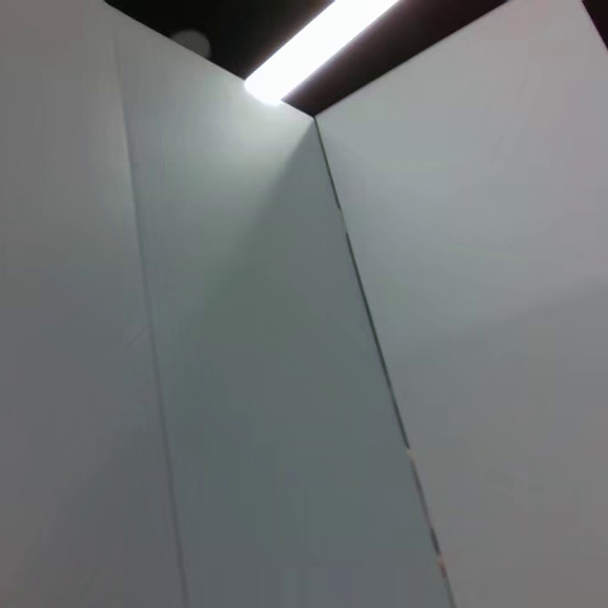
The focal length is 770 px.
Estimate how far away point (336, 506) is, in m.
0.975
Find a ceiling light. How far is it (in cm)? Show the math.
Pixel: (346, 18)
Edge pixels: (306, 25), (332, 56)
Apparent size = √((332 - 306)² + (56 - 25)²) = 40 px
Physical size ≈ 17.4 cm
Distance = focal length × physical size / apparent size = 770 × 17.4 / 40 = 334.9 cm
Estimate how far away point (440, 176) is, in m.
1.169
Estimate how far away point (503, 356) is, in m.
1.069
